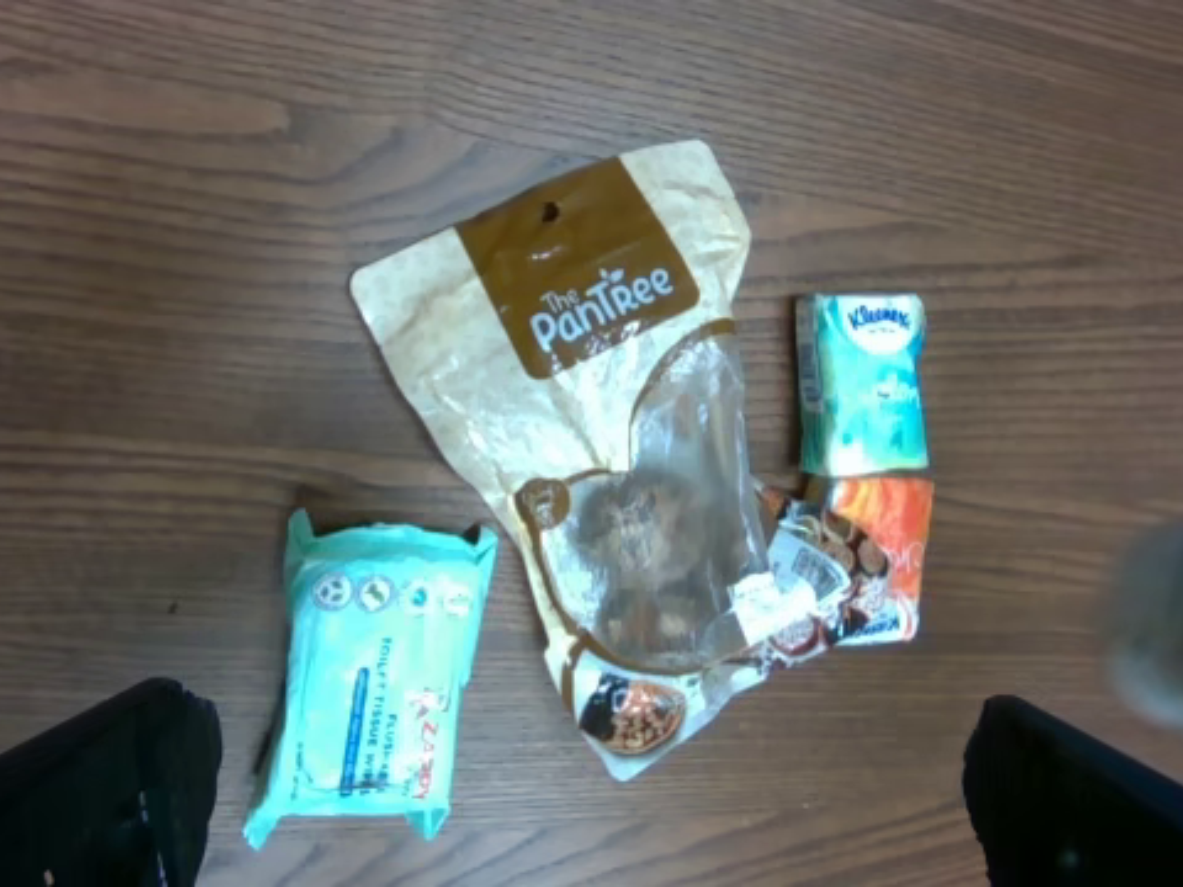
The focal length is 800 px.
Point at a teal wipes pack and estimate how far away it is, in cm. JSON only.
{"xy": [388, 582], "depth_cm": 29.3}
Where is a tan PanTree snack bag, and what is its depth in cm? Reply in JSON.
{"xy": [545, 316], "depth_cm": 28.5}
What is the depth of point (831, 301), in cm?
32.3
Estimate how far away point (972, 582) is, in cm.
39.7
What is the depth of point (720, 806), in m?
0.38
